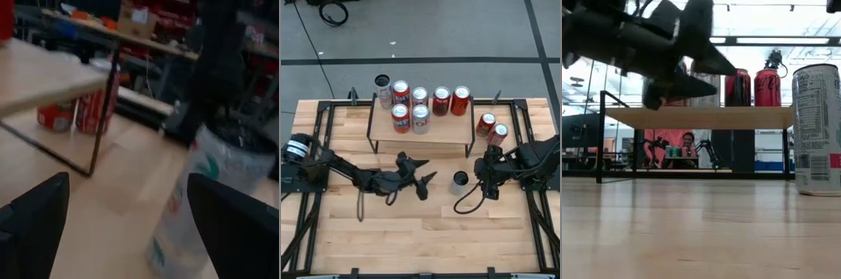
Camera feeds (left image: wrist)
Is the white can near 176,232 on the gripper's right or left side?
Right.

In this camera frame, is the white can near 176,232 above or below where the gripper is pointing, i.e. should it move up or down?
Down.

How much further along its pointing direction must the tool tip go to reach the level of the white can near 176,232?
3.2 inches.

